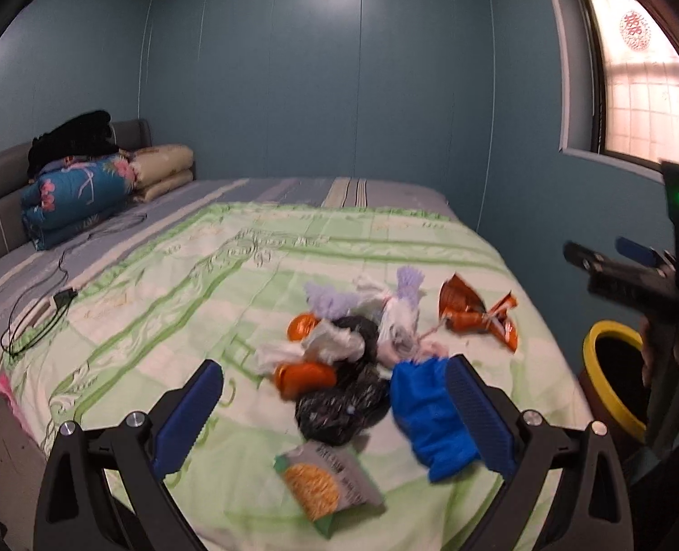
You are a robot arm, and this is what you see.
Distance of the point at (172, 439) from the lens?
The depth is 2.4 in.
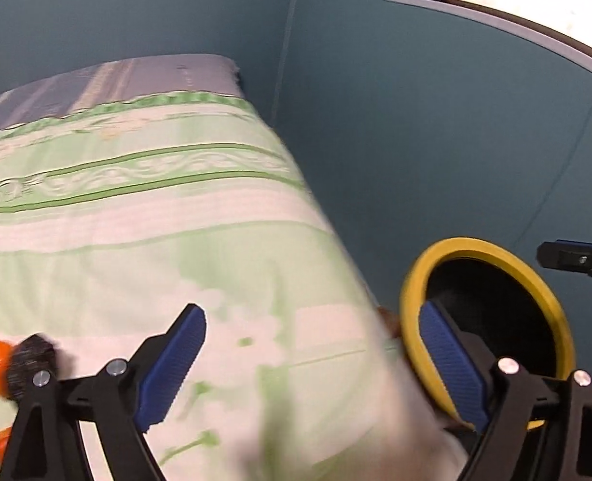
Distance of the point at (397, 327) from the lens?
The depth is 12.5 in.
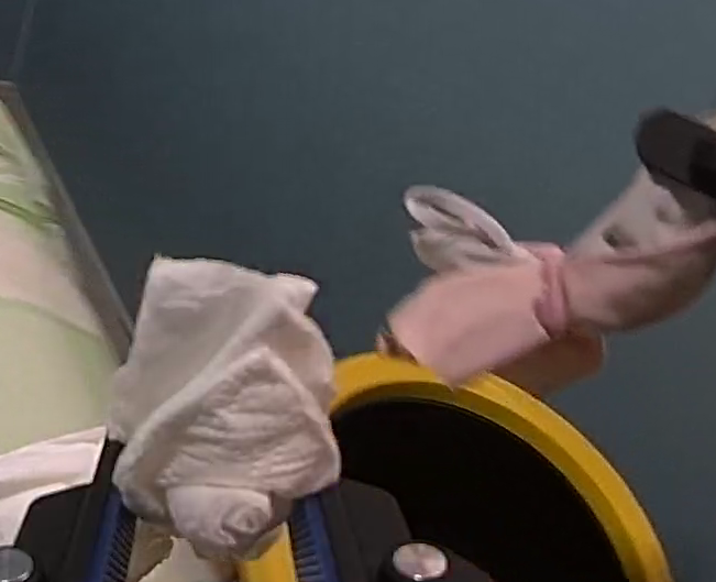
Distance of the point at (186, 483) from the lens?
The depth is 3.4 in.
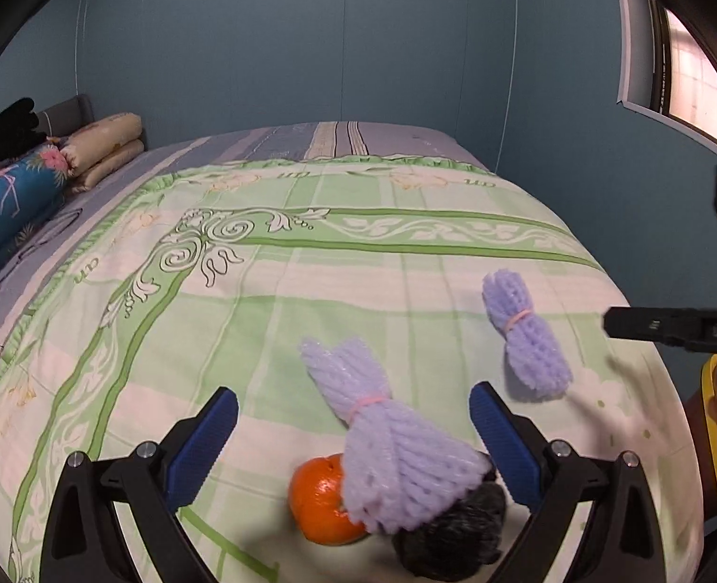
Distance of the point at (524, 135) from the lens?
The depth is 42.3 in.
